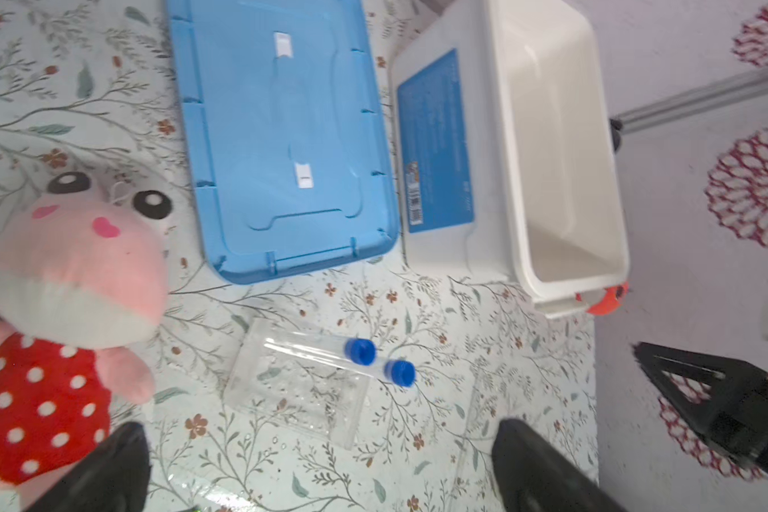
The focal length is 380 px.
(1) How big is the blue label at 430,99 along its longest side in cm?
Solution: 17.8 centimeters
(2) Let me check the distance from the pink plush at 76,270 to the blue lid at 282,111. [cm]
Solution: 25.5 centimeters
(3) Tell which is farther away: the blue label at 430,99 or the pink plush at 76,270.
Solution: The blue label
(4) Which one is more in the foreground, the blue lid at 282,111 or the white bin at 544,237?
Solution: The blue lid
